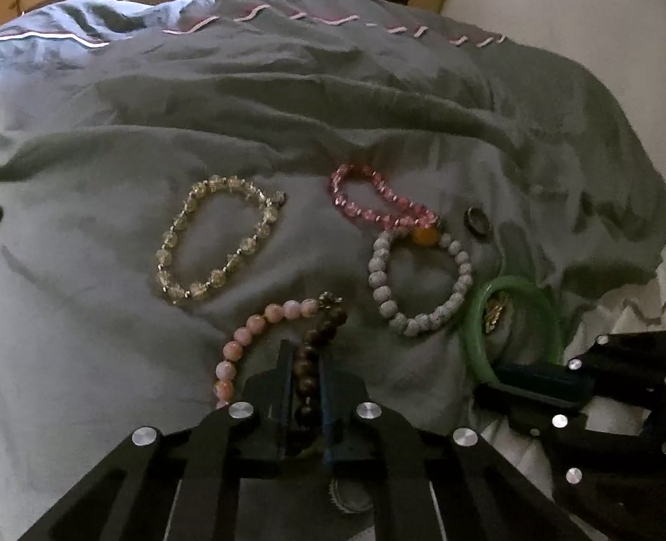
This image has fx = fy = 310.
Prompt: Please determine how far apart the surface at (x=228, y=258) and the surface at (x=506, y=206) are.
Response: 0.171 m

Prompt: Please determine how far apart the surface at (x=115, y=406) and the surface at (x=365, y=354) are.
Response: 0.106 m

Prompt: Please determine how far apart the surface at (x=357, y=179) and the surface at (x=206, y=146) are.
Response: 0.094 m

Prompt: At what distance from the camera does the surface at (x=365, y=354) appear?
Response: 0.130 m

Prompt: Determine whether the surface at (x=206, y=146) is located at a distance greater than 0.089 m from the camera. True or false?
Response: true

